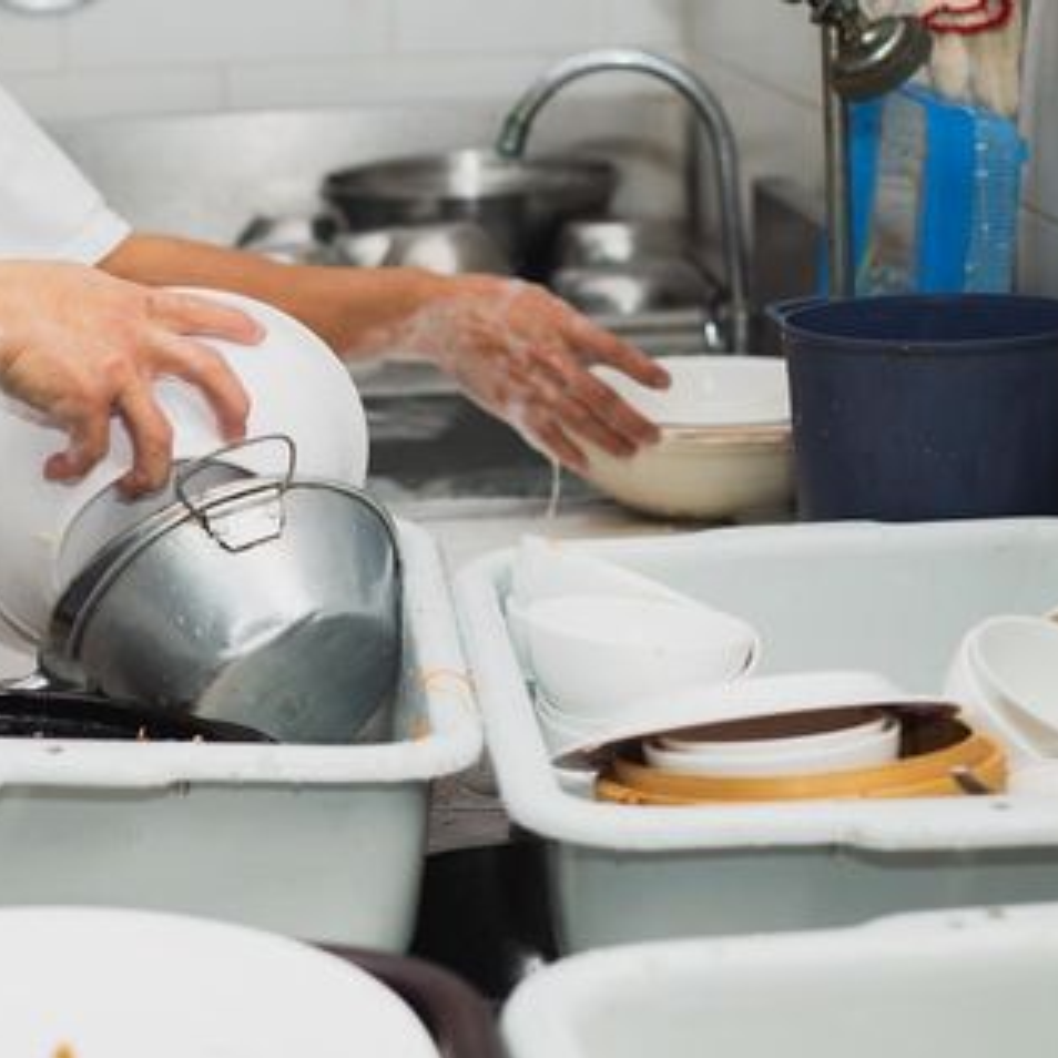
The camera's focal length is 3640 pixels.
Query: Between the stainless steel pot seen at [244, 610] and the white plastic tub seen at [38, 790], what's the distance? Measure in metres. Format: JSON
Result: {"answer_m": 0.170}
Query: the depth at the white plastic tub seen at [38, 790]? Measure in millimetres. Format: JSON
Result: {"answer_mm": 1735}
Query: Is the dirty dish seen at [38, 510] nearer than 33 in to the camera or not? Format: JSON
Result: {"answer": false}
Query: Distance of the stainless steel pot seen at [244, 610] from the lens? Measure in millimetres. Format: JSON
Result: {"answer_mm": 1844}
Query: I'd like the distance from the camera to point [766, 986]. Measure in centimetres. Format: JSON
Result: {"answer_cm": 154.5}
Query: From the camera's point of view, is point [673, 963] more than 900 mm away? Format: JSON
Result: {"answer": true}
